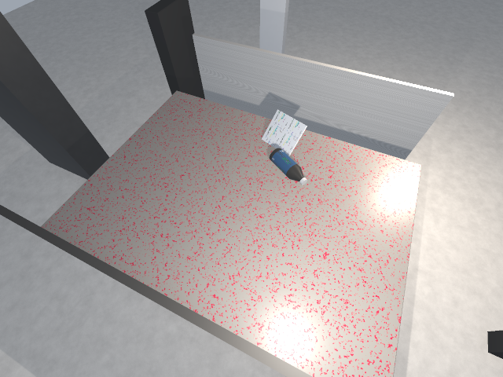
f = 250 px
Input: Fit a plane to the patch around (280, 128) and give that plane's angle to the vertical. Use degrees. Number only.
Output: 46
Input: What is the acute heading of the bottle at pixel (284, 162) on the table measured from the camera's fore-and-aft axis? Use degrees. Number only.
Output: 35
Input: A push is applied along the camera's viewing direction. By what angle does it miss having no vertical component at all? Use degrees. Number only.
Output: 57
